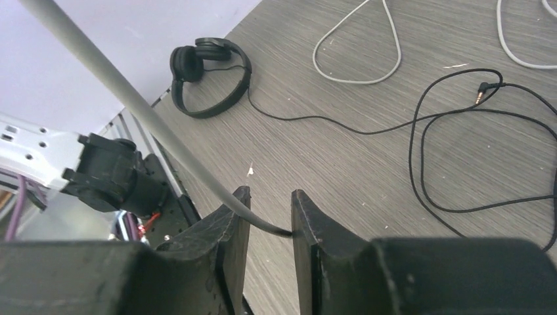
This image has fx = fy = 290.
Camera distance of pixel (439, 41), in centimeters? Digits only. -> 36.5
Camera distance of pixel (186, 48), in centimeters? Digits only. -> 52.9
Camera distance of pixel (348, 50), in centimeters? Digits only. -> 42.9
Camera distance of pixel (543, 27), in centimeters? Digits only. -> 31.4
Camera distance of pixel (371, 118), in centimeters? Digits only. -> 36.1
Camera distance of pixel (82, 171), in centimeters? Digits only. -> 33.8
